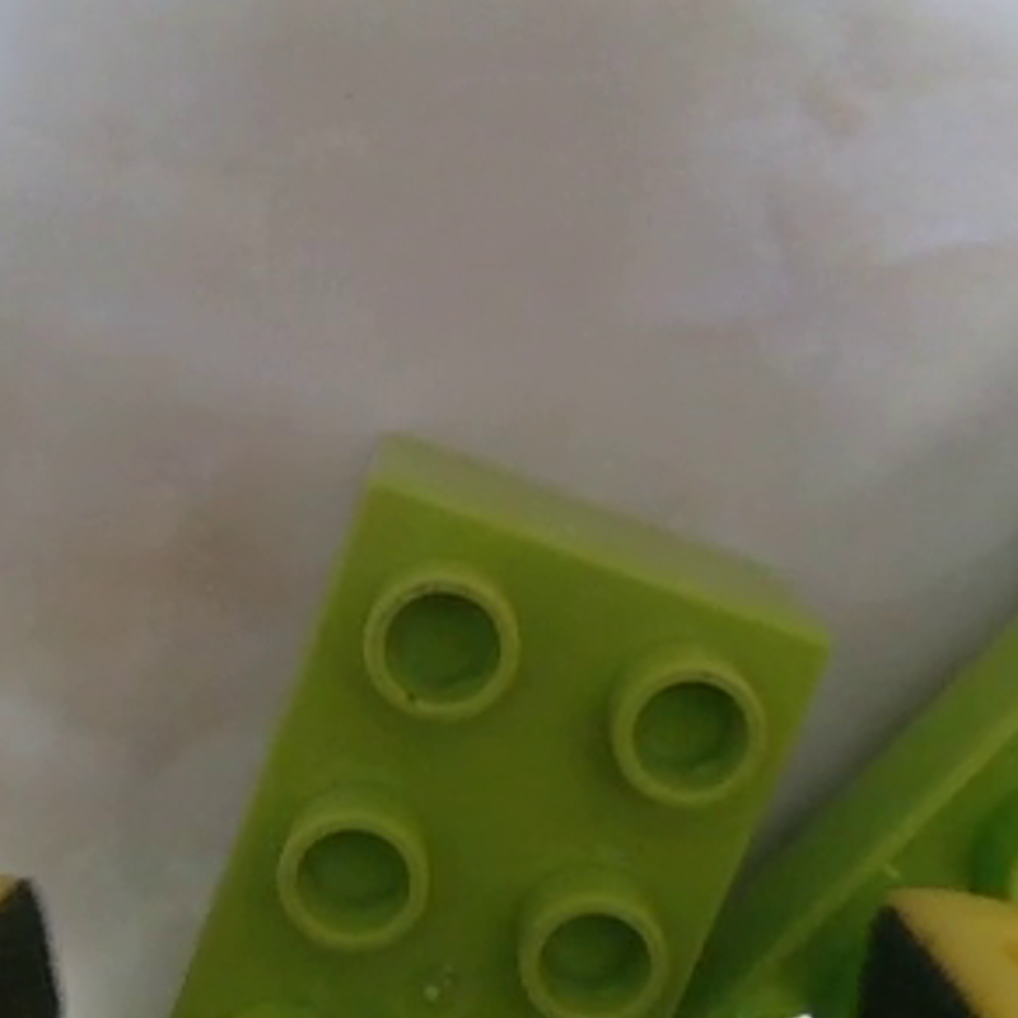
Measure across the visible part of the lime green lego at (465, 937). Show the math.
True span ~ 3.0 cm
Edge pixels: (236, 852), (669, 1013)
Apparent span = sqrt((669 - 236)**2 + (1013 - 852)**2) = 462 px
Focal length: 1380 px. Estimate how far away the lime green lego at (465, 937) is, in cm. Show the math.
Depth = focal length * true span / apparent span = 1380 * 3.0 / 462 = 9.0 cm
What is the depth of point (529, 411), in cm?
10.4
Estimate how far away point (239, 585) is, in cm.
10.6
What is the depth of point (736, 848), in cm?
8.8
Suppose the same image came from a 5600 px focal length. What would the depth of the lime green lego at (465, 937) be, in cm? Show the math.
Depth = focal length * true span / apparent span = 5600 * 3.0 / 462 = 36.4 cm
